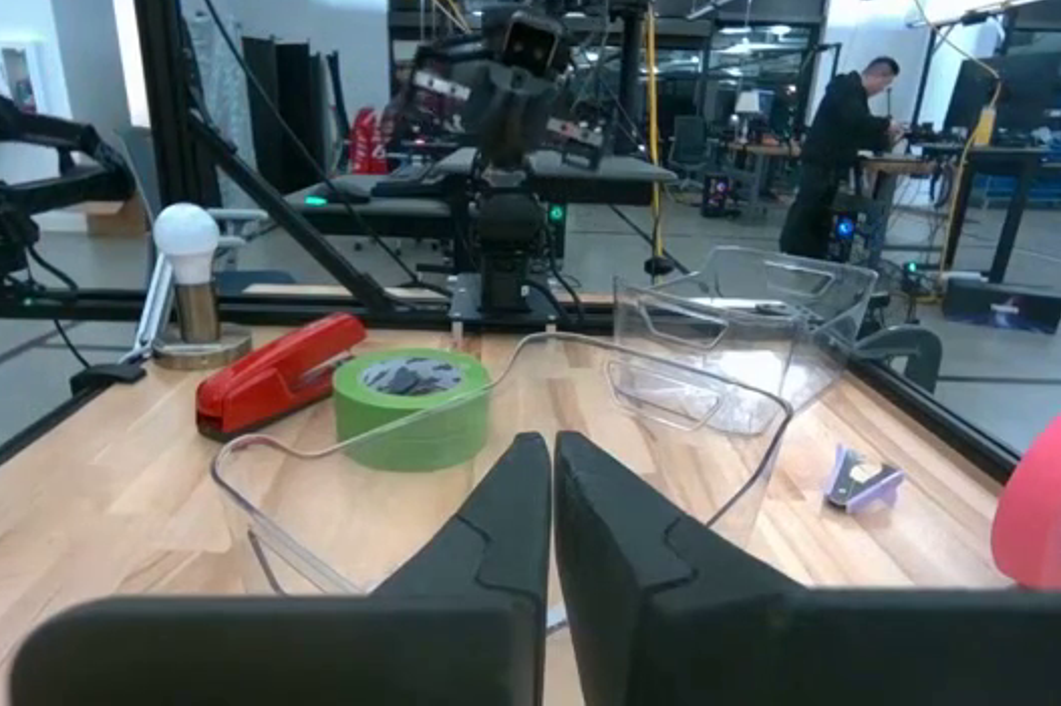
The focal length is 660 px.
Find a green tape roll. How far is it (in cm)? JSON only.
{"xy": [391, 383], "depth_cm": 50.3}
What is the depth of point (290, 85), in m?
4.15
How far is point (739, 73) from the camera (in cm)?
516.6
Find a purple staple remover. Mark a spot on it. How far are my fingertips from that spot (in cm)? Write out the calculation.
Where the fingertips would meet: at (554, 459), depth ≈ 10.9 cm
Purple staple remover: at (852, 491), depth ≈ 43.6 cm
Forward = object depth − fingertip depth = 43.6 − 10.9 = 32.7 cm
Right of the fingertips ≈ 23.3 cm
Down from the fingertips ≈ 7.8 cm
Distance = √(forward² + right² + down²) = √(32.7² + 23.3² + 7.8²) = 40.9 cm
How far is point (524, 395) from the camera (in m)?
0.60
